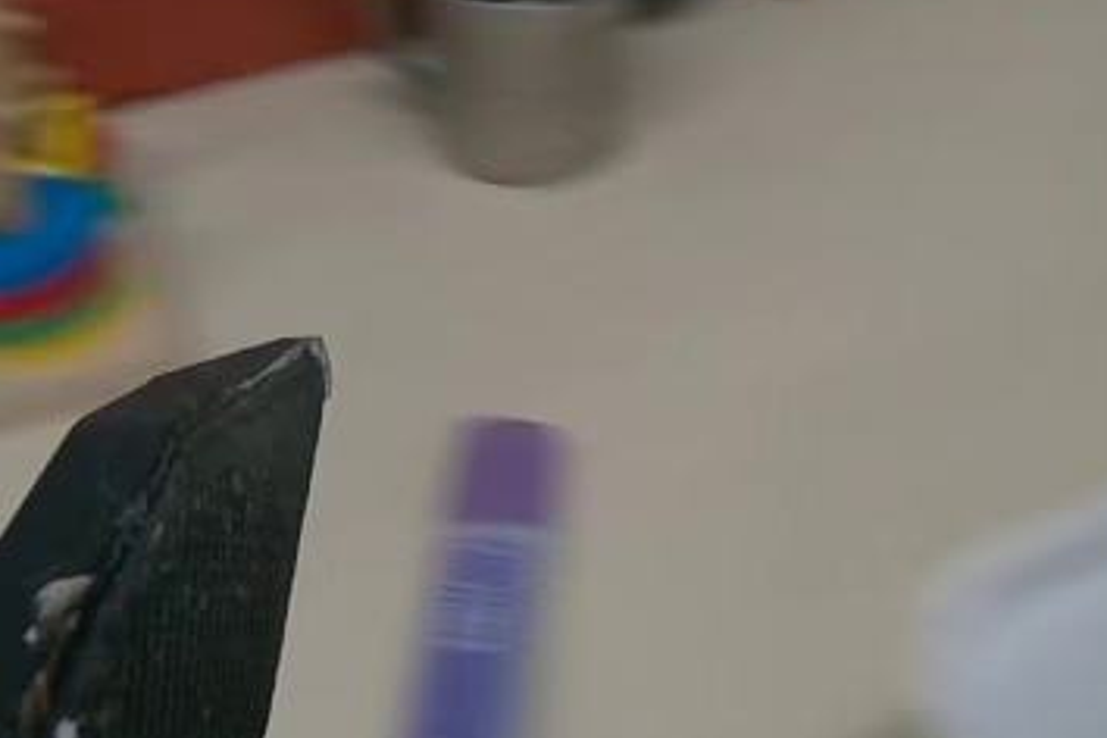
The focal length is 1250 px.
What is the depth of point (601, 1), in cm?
45.6
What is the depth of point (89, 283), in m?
0.366
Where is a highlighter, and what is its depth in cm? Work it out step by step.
Position in the image: (473, 642)
Opposite edges: (418, 645), (533, 659)
Apparent size = √((533 - 418)² + (659 - 645)²) = 116 px
Actual size ≈ 2.7 cm
Distance from the camera = focal length · actual size / apparent size = 1250 · 2.7 / 116 = 29.1 cm
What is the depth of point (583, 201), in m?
0.473
